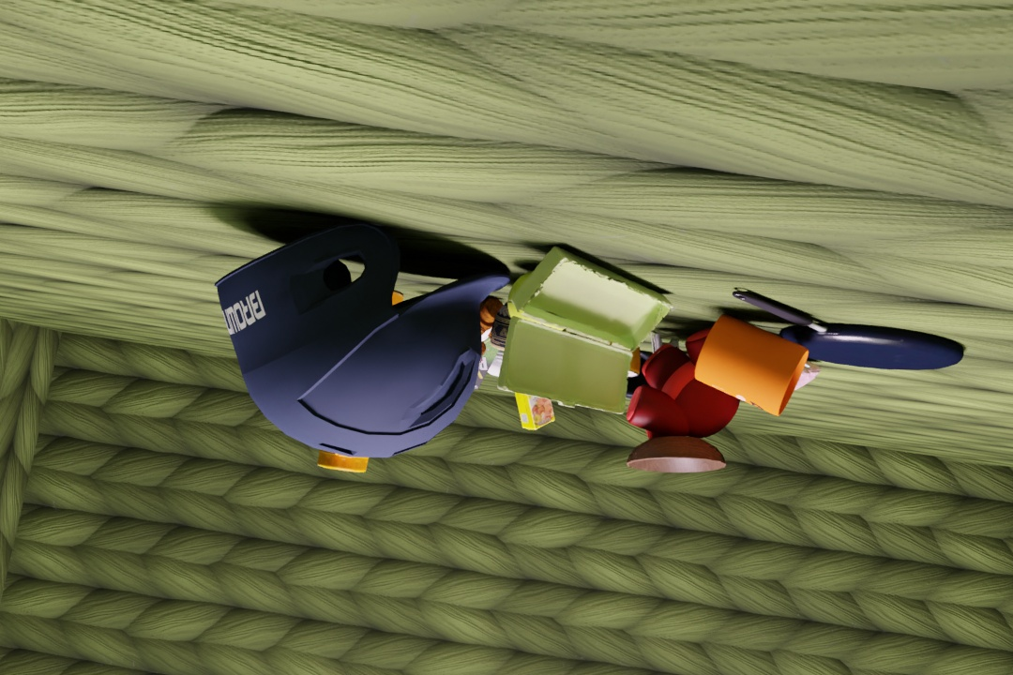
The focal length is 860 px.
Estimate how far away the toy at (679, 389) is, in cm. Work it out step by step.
Endpoints: (629, 401), (739, 401)
Actual size ≈ 13.8 cm
Size in pixels = 739 − 629 = 110 px
Depth = focal length × actual size ÷ size in pixels = 860 × 13.8 ÷ 110 = 107.9 cm
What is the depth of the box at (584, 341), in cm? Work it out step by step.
Endpoints: (509, 292), (638, 350)
Actual size ≈ 13.2 cm
Size in pixels = √((638 − 509)² + (350 − 292)²) = 141 px
Depth = focal length × actual size ÷ size in pixels = 860 × 13.2 ÷ 141 = 80.5 cm
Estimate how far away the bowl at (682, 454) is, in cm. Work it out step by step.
Endpoints: (627, 460), (725, 460)
Actual size ≈ 11.6 cm
Size in pixels = 725 − 627 = 98 px
Depth = focal length × actual size ÷ size in pixels = 860 × 11.6 ÷ 98 = 101.8 cm
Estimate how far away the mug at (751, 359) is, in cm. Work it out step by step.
Endpoints: (703, 343), (796, 385)
Actual size ≈ 11.1 cm
Size in pixels = √((796 − 703)² + (385 − 343)²) = 102 px
Depth = focal length × actual size ÷ size in pixels = 860 × 11.1 ÷ 102 = 93.6 cm
